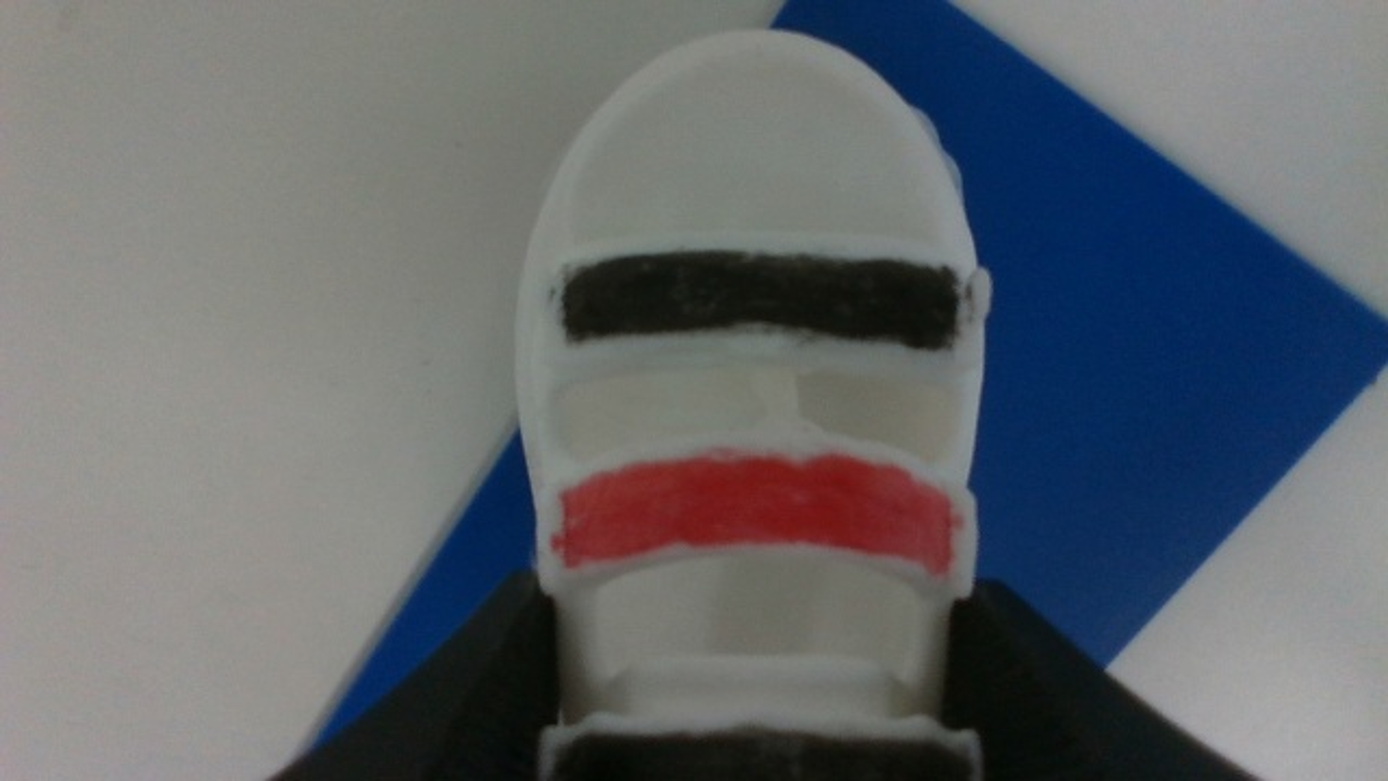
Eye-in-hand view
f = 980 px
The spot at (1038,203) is 0.0 in above the table.
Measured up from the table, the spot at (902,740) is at 2.8 in.
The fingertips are 1.6 in off the table.
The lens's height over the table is 5.7 in.
